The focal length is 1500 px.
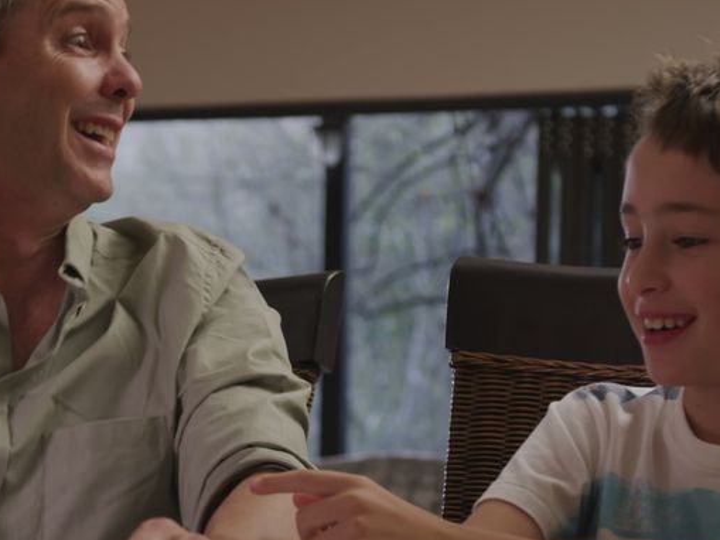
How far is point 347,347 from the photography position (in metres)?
5.41

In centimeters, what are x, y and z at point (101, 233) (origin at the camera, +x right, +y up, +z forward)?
(-26, 4, 148)

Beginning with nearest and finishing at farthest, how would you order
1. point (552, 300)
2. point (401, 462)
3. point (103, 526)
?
1. point (103, 526)
2. point (552, 300)
3. point (401, 462)

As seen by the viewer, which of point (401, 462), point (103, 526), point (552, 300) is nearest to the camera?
point (103, 526)

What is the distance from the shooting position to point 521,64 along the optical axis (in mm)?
5203

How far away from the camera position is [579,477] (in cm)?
129

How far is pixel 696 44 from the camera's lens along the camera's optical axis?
501cm

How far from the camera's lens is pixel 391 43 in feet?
17.5

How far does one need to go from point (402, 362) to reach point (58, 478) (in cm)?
413

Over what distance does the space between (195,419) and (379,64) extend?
417 cm

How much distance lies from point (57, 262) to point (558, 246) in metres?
3.84

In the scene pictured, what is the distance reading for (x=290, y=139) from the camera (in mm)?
5508

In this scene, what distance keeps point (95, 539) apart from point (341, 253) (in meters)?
4.18

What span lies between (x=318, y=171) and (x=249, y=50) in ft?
1.66

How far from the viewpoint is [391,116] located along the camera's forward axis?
5.42 meters

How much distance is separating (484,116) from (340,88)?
0.52 m

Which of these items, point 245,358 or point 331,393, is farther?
point 331,393

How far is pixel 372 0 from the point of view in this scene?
211 inches

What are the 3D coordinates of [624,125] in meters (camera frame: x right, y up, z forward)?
(0.90, 0.49, 5.12)

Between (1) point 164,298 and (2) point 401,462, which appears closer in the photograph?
(1) point 164,298

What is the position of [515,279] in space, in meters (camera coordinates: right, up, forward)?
(0.15, -0.01, 1.48)

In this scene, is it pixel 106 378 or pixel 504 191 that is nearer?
pixel 106 378

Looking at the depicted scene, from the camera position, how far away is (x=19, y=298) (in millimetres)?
1409
